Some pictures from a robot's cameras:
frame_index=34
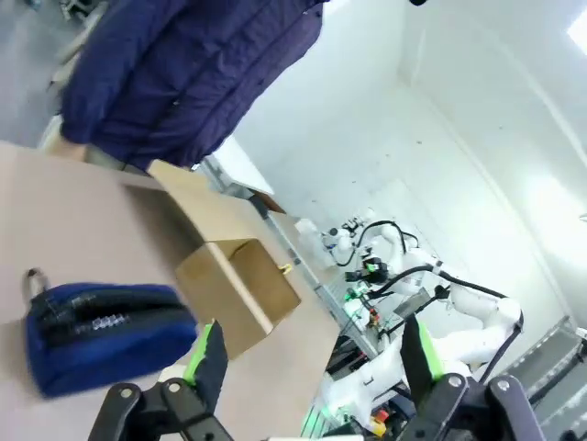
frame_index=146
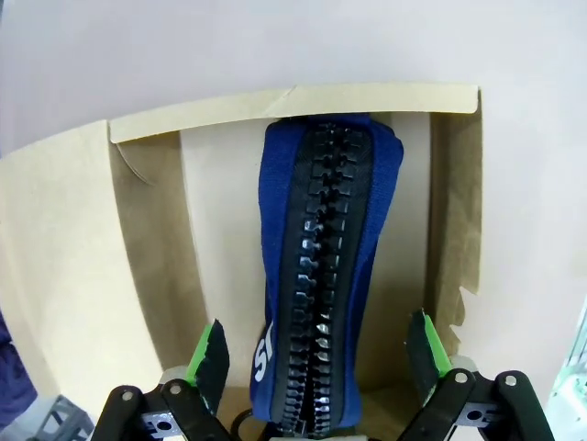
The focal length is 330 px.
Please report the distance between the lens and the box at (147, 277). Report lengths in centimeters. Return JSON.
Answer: {"value_cm": 18.4}
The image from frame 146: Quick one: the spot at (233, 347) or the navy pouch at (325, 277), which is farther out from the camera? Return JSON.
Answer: {"value": "spot at (233, 347)"}
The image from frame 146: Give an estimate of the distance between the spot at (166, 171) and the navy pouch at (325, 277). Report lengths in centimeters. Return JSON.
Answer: {"value_cm": 13.6}
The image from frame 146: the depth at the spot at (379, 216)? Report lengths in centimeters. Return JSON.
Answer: {"value_cm": 14.2}
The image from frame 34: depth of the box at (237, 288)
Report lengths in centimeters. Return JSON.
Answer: {"value_cm": 51.0}
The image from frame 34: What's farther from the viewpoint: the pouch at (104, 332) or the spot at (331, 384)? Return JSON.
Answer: {"value": "spot at (331, 384)"}
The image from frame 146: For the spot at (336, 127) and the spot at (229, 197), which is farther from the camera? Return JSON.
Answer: {"value": "spot at (229, 197)"}
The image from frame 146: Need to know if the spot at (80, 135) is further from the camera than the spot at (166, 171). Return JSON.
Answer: {"value": false}
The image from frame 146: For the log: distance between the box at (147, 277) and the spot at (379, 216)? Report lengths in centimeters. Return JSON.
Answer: {"value_cm": 13.6}
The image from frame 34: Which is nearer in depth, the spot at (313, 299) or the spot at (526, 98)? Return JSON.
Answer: {"value": "spot at (313, 299)"}
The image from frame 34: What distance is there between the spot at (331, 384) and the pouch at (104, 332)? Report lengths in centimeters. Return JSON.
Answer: {"value_cm": 95.6}
